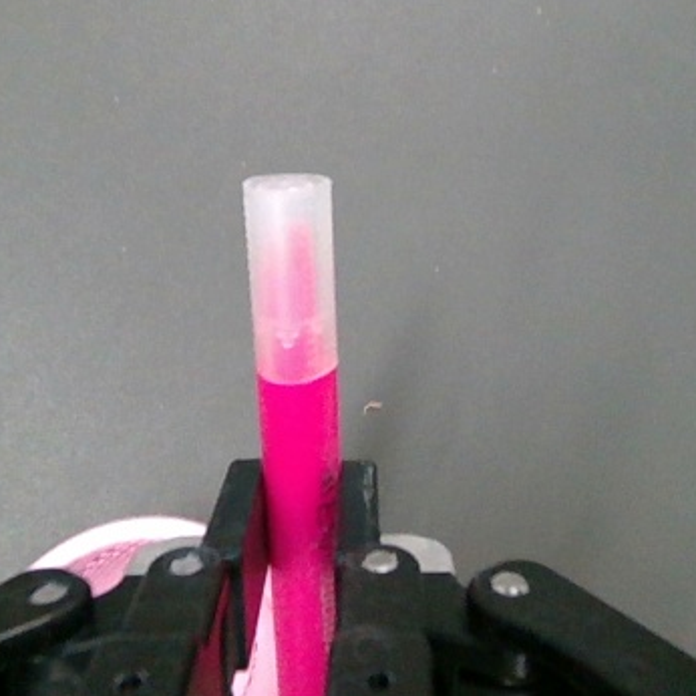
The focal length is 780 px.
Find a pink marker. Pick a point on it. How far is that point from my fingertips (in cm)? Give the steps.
Where the fingertips would meet: at (305, 542), depth ≈ 16.4 cm
Pink marker: at (288, 208), depth ≈ 13.1 cm
Forward = object depth - fingertip depth = 13.1 - 16.4 = -3.3 cm
Right of the fingertips ≈ -0.1 cm
Down from the fingertips ≈ -6.9 cm
Straight-line distance = sqrt(forward^2 + right^2 + down^2) = sqrt((-3.3)^2 + (-0.1)^2 + (-6.9)^2) = 7.6 cm
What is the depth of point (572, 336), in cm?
36.7
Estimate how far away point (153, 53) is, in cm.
37.2
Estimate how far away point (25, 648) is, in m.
0.102
